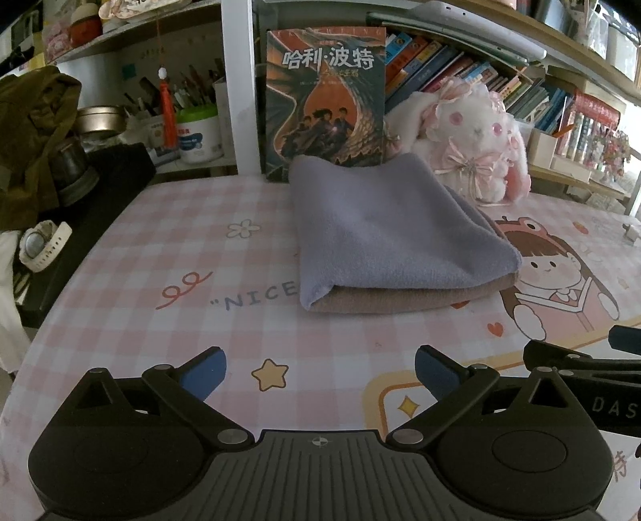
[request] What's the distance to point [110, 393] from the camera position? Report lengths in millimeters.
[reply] It's 66 millimeters away.
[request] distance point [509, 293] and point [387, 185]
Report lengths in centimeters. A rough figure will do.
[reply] It comes to 18 centimeters.
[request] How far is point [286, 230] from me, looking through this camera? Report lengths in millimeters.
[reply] It's 327 millimeters away.
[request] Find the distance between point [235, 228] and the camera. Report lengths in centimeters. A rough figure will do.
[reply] I'd estimate 33 centimeters.
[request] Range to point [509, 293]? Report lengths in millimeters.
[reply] It's about 256 millimeters away.
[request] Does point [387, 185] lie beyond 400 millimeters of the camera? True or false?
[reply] False.
